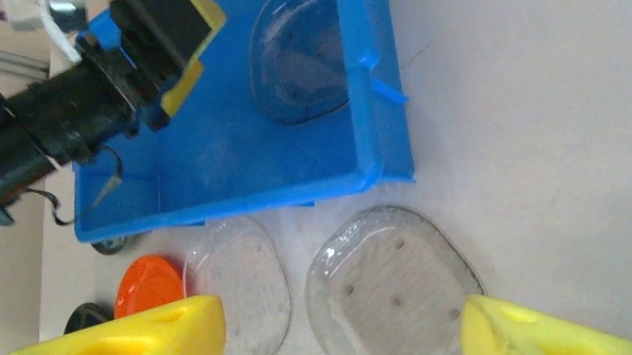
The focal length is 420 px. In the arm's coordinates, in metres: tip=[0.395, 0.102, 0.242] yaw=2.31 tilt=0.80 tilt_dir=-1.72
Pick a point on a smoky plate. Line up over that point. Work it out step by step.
Smoky plate: at (395, 305)
Spot straight below the gripper: (523, 252)
Error right in the picture ≈ -0.096 m
Error up in the picture ≈ -0.046 m
Picture right, in the arm's axes = (cos(yaw), sin(yaw)) = (cos(2.31), sin(2.31)) = (-0.674, 0.739)
Picture up, in the arm's axes = (-sin(yaw), cos(yaw)) = (-0.739, -0.674)
Move = error right * picture right + error up * picture up = -0.096 * (-0.674, 0.739) + (-0.046) * (-0.739, -0.674) = (0.099, -0.040) m
Target = tip + move = (0.395, 0.102) + (0.099, -0.040) = (0.494, 0.062) m
Length of the move = sqrt(0.099^2 + (-0.040)^2) = 0.107 m
Lined up before moving (within 0.02 m)? 0.107 >= 0.02, so no
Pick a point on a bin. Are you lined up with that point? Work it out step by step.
Bin: at (244, 125)
Spot straight below the gripper: (523, 252)
Error right in the picture ≈ -0.266 m
Error up in the picture ≈ 0.119 m
Picture right, in the arm's axes = (cos(yaw), sin(yaw)) = (cos(2.31), sin(2.31)) = (-0.674, 0.739)
Picture up, in the arm's axes = (-sin(yaw), cos(yaw)) = (-0.739, -0.674)
Move = error right * picture right + error up * picture up = -0.266 * (-0.674, 0.739) + 0.119 * (-0.739, -0.674) = (0.091, -0.277) m
Target = tip + move = (0.395, 0.102) + (0.091, -0.277) = (0.486, -0.175) m
Length of the move = sqrt(0.091^2 + (-0.277)^2) = 0.292 m
Lined up (within 0.02 m)? 0.292 >= 0.02, so no
